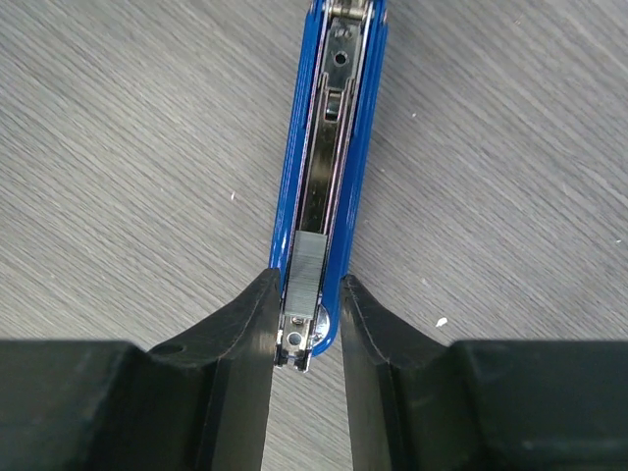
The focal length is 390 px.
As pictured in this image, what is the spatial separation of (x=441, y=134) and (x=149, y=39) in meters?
0.127

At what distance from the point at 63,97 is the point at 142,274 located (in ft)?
0.280

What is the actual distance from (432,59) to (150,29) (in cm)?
11.5

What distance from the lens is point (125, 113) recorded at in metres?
0.166

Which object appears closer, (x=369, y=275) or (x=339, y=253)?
(x=339, y=253)

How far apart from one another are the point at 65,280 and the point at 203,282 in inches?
2.79

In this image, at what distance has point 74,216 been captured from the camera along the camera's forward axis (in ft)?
0.590

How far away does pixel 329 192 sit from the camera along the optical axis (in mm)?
137

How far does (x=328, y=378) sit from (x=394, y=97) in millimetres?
137

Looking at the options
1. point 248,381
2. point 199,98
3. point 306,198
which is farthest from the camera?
point 199,98

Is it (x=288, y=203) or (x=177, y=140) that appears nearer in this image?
(x=288, y=203)

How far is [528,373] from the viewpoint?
0.106 ft

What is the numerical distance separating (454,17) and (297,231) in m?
0.103

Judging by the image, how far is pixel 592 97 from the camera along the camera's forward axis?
0.152m

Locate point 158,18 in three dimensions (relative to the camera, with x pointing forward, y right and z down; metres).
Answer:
(0.154, -0.064, -0.088)

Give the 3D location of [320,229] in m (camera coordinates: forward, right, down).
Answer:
(0.139, 0.002, -0.002)

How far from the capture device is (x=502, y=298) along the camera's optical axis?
0.177 metres

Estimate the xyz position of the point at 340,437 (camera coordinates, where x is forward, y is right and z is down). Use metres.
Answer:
(0.203, 0.013, 0.108)

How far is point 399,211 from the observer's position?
16.9 centimetres

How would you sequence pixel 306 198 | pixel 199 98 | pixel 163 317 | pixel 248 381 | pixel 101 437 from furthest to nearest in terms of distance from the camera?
pixel 163 317 → pixel 199 98 → pixel 306 198 → pixel 248 381 → pixel 101 437

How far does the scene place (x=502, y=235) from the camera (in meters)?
0.169

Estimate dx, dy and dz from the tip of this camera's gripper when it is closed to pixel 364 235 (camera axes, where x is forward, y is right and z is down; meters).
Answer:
(0.024, 0.025, -0.018)

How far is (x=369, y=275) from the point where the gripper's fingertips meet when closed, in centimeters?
4.0

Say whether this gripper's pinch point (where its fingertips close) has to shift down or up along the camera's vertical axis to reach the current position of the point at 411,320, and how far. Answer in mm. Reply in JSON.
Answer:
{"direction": "down", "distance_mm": 23}

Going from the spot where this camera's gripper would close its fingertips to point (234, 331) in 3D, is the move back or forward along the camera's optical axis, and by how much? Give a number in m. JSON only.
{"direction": "back", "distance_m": 0.062}

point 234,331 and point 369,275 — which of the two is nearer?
point 234,331

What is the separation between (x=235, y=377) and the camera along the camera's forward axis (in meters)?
0.069
